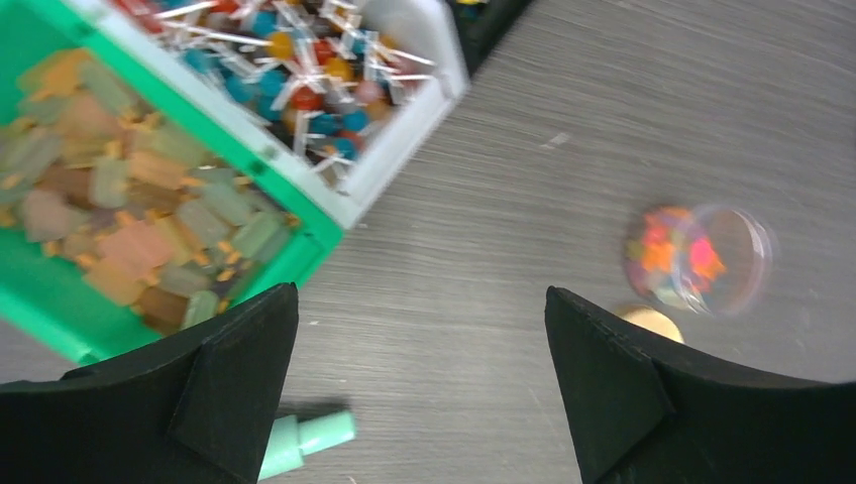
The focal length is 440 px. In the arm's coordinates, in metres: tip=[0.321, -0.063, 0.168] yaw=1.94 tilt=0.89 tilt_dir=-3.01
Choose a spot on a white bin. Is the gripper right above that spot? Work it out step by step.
White bin: pixel (417, 22)
Where the gripper would land: (361, 268)
Gap right in the image ≈ 0.021 m
Gap up in the image ≈ 0.138 m
Image right, in the arm's axes = (cos(yaw), sin(yaw)) = (cos(1.94), sin(1.94)) = (-0.361, 0.933)
Image up, in the arm's axes = (-sin(yaw), cos(yaw)) = (-0.933, -0.361)
Move = gap right · image right + gap up · image up = 0.021 · (-0.361, 0.933) + 0.138 · (-0.933, -0.361) = (-0.136, -0.030) m
Goal = tip + move = (0.321, -0.063) + (-0.136, -0.030) = (0.185, -0.093) m
Length of the move = √((-0.136)² + (-0.030)²) = 0.139 m
Lined up (within 0.02 m)? 0.139 ≥ 0.02, so no
